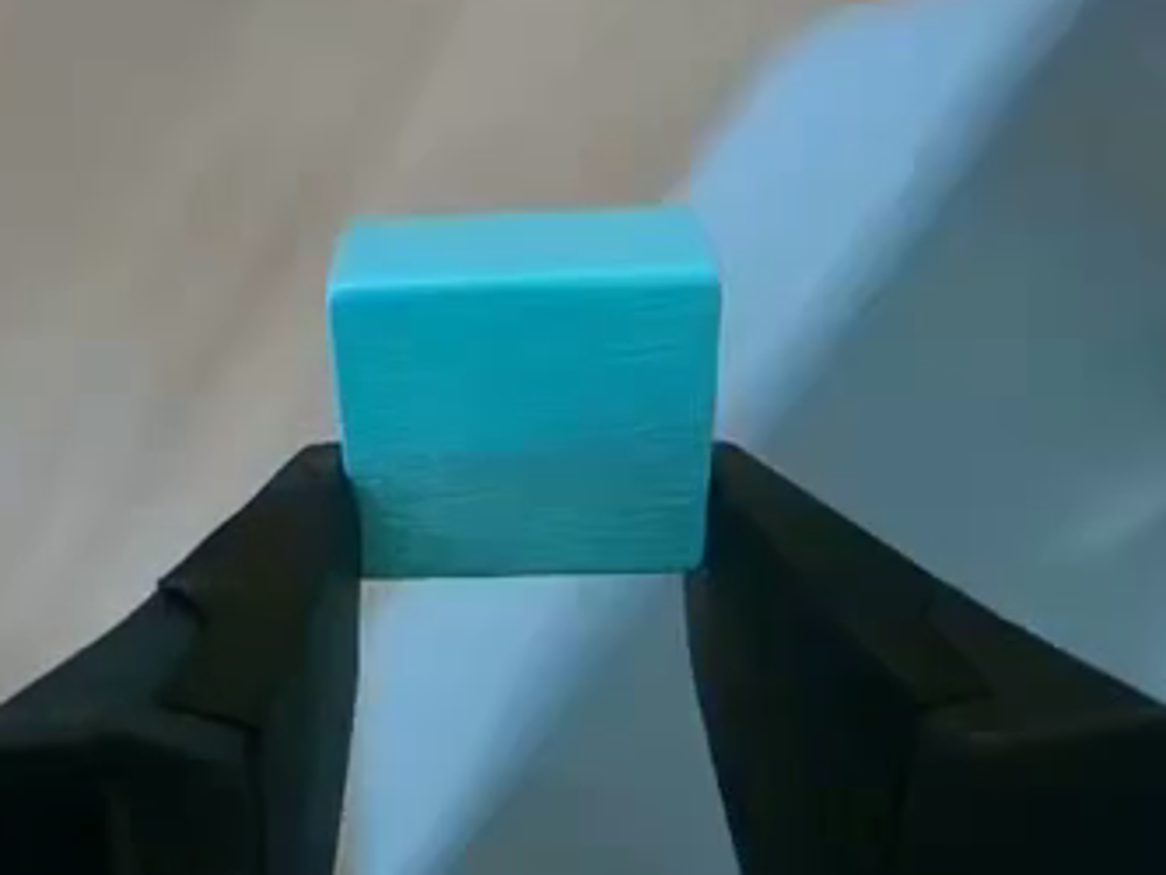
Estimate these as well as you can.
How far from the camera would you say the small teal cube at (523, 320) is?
87 millimetres.
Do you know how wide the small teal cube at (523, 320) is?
I'd say 29 millimetres.
